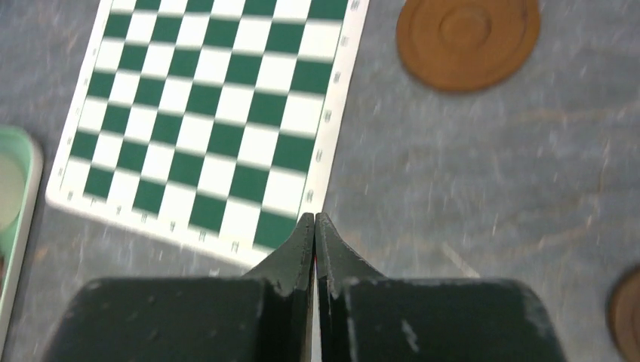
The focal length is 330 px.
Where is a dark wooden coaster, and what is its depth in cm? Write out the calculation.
Location: (465, 39)
Edge pixels: (397, 45), (534, 45)
Span in pixels = 534 − 397 = 137 px
Real span ≈ 10.5 cm
Distance = focal length × real span ÷ span in pixels = 330 × 10.5 ÷ 137 = 25.3 cm
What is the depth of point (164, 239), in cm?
32.9
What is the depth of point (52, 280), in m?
0.364
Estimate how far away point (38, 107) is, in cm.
40.6
